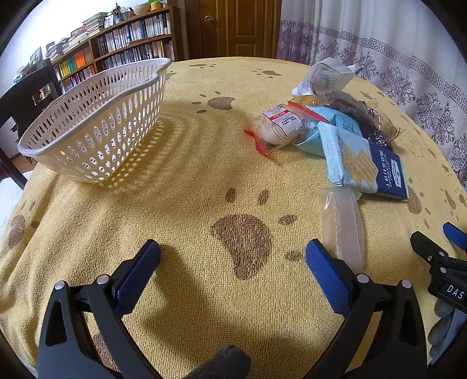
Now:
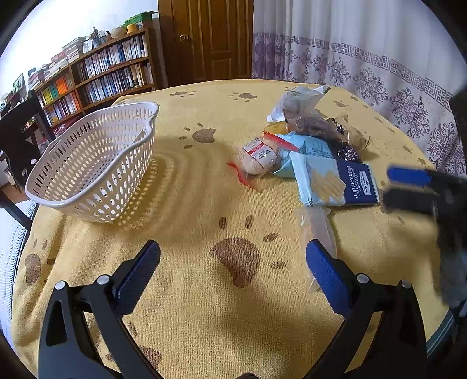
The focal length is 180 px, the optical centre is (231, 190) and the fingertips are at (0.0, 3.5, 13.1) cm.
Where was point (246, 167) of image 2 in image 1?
[265, 134]
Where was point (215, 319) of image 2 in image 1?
[204, 317]
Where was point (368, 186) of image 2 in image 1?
[399, 178]
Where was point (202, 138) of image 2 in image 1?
[218, 105]
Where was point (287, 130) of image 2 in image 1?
[314, 104]
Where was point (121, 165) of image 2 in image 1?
[116, 112]
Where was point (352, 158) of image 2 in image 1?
[384, 144]
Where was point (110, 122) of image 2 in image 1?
[118, 82]
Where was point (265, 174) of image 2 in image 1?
[286, 146]
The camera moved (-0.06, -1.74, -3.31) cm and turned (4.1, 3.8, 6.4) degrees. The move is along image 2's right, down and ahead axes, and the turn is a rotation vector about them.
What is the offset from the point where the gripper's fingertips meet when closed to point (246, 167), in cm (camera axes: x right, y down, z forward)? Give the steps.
Same point in image 1: (265, 134)
Lens distortion: too large to triangulate
Estimated depth ≈ 19.3 cm
Right of the camera = (x - centre x) * depth / focal length = (246 - 231) * 19.3 / 180 = 1.6 cm
Down from the camera = (y - centre y) * depth / focal length = (167 - 190) * 19.3 / 180 = -2.5 cm
From the fingertips = (right, down, depth) - fingertips = (1.6, -2.5, 19.3) - (0.0, 3.5, 13.1) = (1.6, -6.0, 6.2) cm
Between the fingers? no
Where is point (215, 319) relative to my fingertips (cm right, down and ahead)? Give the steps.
Same point in image 1: (204, 317)
Lens distortion: too large to triangulate
Estimated depth ≈ 11.2 cm
Right of the camera ≈ -1.2 cm
Down from the camera ≈ 9.9 cm
From the fingertips = (right, down, depth) - fingertips = (-1.2, 9.9, 11.2) - (0.0, 3.5, 13.1) = (-1.2, 6.4, -1.9) cm
Between the fingers? no
